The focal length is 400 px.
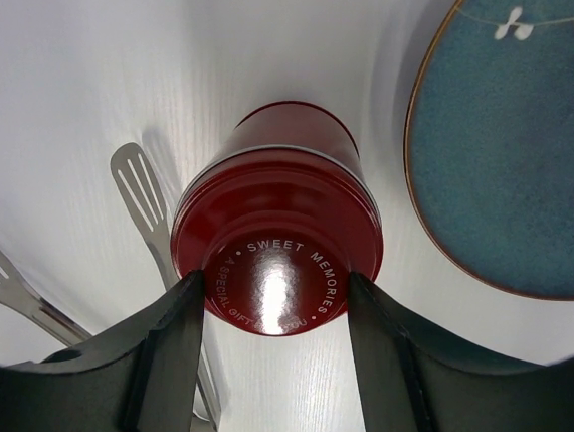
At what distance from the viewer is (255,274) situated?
0.457ft

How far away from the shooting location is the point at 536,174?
0.231m

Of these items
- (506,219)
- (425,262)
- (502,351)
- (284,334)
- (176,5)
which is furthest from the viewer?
(502,351)

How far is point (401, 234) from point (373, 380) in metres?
0.171

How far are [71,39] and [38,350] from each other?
10.44 inches

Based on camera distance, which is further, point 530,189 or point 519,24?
point 530,189

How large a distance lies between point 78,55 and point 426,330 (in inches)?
9.50

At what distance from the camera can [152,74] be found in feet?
0.760

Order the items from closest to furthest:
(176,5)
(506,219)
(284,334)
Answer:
(284,334) → (176,5) → (506,219)

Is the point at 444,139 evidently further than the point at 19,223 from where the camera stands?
No

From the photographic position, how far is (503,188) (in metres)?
0.234

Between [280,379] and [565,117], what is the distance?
0.274 metres

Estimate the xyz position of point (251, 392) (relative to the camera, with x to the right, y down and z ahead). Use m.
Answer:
(-0.031, 0.155, 0.340)

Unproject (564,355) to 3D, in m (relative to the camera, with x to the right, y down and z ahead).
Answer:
(0.212, 0.107, 0.297)

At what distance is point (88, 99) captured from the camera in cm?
24.1

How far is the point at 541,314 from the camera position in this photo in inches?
11.13

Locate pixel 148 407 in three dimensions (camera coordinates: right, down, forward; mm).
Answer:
(-28, 39, 79)

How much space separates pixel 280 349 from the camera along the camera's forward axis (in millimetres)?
316

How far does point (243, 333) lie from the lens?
31.2 centimetres

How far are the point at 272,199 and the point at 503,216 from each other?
16.9 cm

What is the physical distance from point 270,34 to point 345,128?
2.63 inches

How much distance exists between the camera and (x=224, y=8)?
21.4 cm
